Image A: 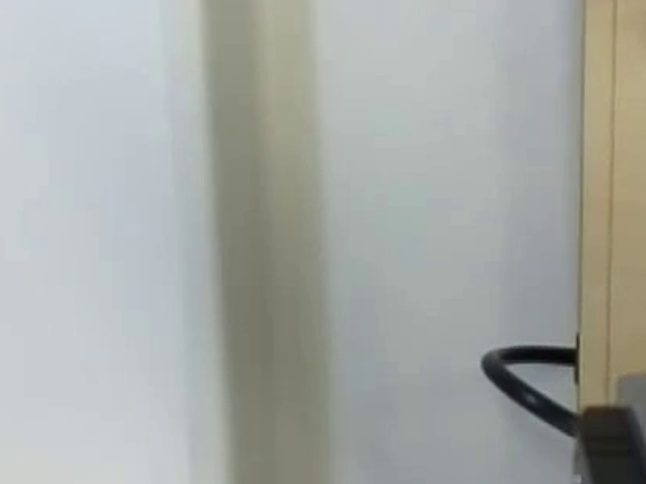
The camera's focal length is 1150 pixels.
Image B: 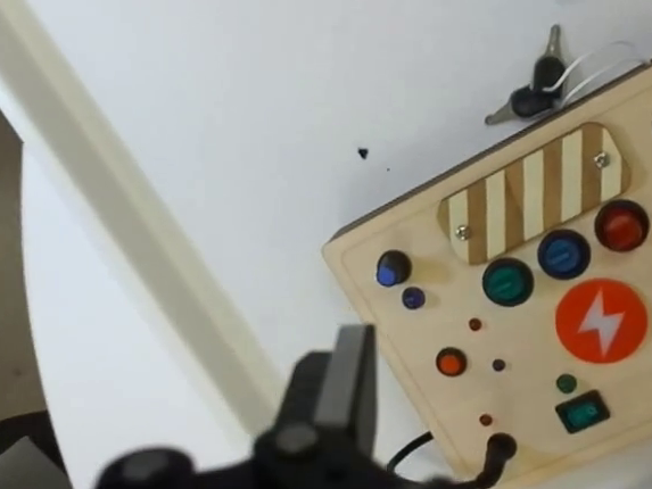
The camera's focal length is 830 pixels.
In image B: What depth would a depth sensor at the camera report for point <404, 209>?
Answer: approximately 369 mm
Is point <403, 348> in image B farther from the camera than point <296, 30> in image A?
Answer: yes
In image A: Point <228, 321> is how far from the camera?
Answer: approximately 304 mm
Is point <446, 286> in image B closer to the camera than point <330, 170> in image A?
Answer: no
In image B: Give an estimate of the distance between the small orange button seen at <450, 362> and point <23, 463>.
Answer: approximately 544 mm
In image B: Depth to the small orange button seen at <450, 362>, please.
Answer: approximately 381 mm
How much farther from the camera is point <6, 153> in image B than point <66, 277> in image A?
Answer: 980 mm
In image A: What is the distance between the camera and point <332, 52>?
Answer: approximately 305 mm
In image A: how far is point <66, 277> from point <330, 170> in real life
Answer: approximately 85 mm
